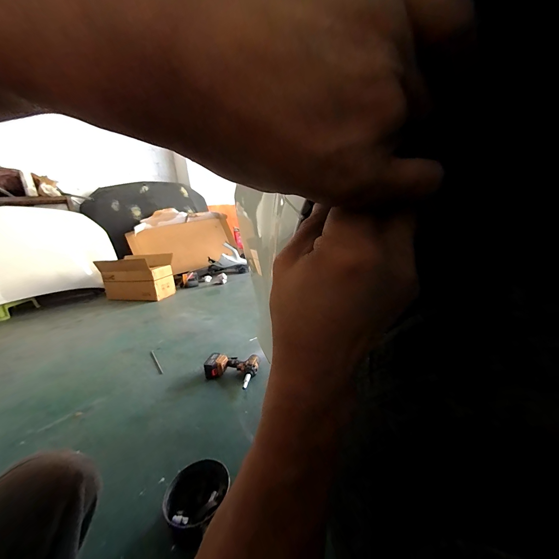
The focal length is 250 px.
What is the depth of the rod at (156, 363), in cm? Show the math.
Edge pixels: (151, 350), (162, 374)
Real size ~ 13.7 cm
Size in pixels = sqrt((162 - 151)**2 + (374 - 350)**2) = 26 px
Depth = focal length * real size / size in pixels = 250 * 13.7 / 26 = 131.7 cm
